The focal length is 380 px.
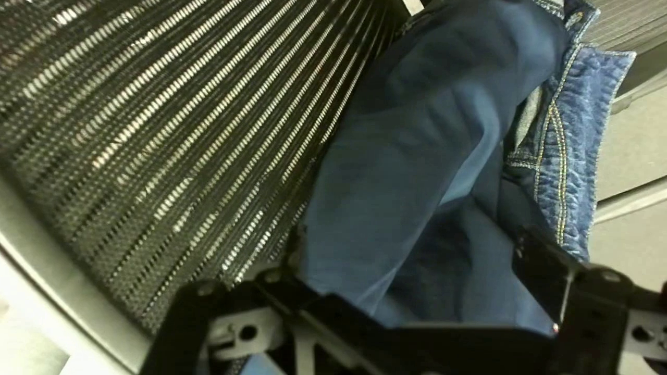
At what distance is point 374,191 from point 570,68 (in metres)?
0.245

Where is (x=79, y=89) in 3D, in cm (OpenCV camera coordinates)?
(-9.0, -3.5, 13.4)

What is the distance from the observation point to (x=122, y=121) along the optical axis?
145mm

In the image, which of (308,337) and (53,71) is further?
(53,71)

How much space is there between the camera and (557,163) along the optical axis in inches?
12.86

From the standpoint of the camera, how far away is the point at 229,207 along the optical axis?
7.03 inches

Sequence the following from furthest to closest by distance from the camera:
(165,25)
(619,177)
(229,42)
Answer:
(619,177), (229,42), (165,25)

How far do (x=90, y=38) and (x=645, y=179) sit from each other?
1.588 m

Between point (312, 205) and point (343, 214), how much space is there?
0.019m

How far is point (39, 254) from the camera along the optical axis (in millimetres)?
127

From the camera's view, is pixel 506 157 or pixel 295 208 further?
pixel 506 157

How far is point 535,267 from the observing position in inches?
5.53

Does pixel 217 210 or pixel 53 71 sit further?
pixel 217 210

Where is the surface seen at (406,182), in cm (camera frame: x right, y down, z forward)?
(3.9, -0.4, 20.7)

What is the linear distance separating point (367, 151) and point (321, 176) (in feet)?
0.096

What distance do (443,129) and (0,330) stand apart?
3.498 ft

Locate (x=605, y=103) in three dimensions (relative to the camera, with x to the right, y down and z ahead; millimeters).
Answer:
(252, -79, 356)

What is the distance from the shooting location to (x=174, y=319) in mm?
96

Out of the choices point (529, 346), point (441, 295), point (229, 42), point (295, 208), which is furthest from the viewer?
point (441, 295)

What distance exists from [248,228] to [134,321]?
6.1 centimetres

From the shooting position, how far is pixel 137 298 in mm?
148

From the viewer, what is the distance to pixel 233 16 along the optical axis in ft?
0.630

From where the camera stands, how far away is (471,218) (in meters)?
0.273
